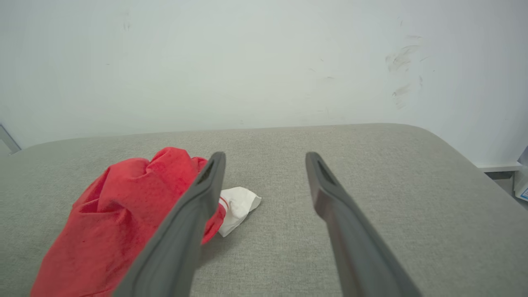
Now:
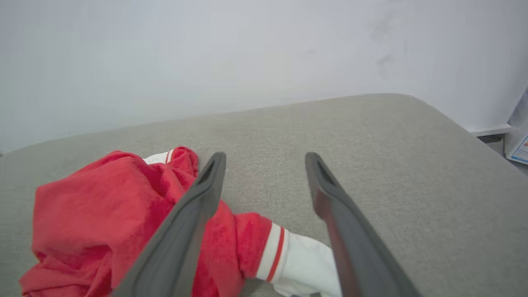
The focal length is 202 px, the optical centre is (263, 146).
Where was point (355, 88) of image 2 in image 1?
[369, 115]
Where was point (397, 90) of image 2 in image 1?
[411, 120]
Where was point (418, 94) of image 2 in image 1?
[431, 126]
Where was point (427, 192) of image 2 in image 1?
[440, 228]
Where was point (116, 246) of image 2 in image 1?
hidden
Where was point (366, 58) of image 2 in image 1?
[383, 88]
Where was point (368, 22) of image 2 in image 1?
[387, 55]
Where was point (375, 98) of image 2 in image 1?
[390, 128]
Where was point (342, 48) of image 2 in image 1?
[360, 77]
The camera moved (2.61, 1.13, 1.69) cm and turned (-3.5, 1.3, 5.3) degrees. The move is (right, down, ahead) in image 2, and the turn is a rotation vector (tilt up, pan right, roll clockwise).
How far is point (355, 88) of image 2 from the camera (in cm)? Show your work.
Match in image 1: (369, 115)
Lens distortion: small
Corrected for the turn = (369, 115) rotated by (3.5, -1.3, -5.3) degrees = (361, 93)
Parallax in x = 361 − 355 = 6 px, too small to triangulate
Depth by eye ≈ 59.8 cm
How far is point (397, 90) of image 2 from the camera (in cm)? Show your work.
Match in image 1: (411, 120)
Lens distortion: small
Corrected for the turn = (411, 120) rotated by (3.5, -1.3, -5.3) degrees = (402, 95)
Parallax in x = 402 − 397 = 5 px, too small to triangulate
Depth by eye ≈ 60.2 cm
